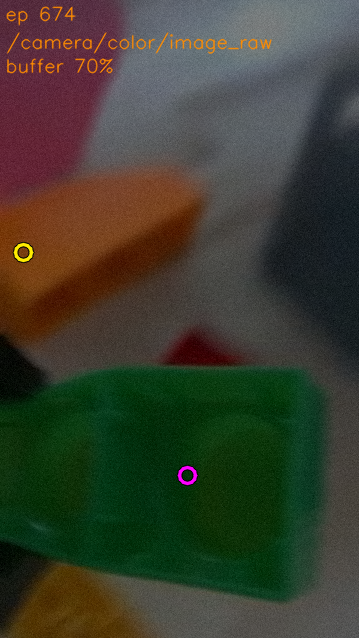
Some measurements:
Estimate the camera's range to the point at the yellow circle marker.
From the viewpoint of this photo, the point at the yellow circle marker is 20.5 centimetres away.
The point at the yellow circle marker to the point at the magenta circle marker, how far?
The point at the yellow circle marker and the point at the magenta circle marker sit about 14.2 centimetres from each other.
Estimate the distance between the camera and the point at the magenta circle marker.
The estimated depth of the point at the magenta circle marker from the camera is 8.4 centimetres.
